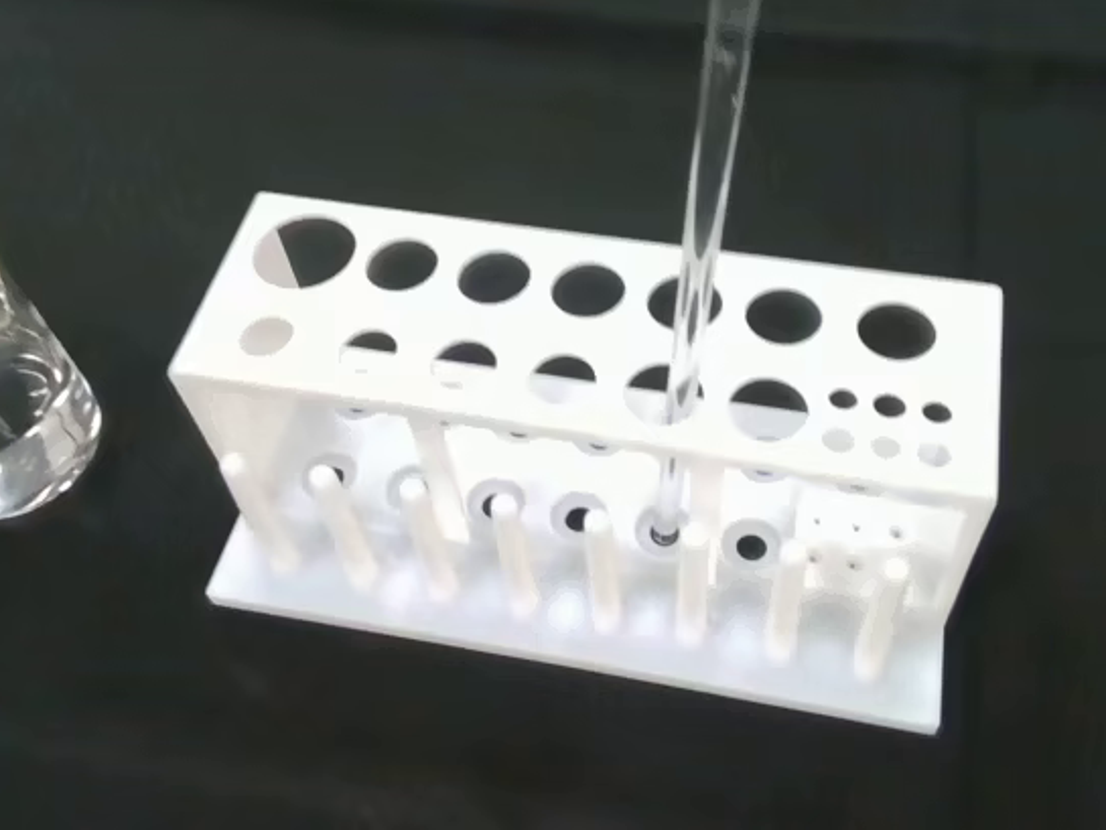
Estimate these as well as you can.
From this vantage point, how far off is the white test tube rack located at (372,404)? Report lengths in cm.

34.3 cm

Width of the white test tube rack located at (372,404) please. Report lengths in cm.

13.2 cm

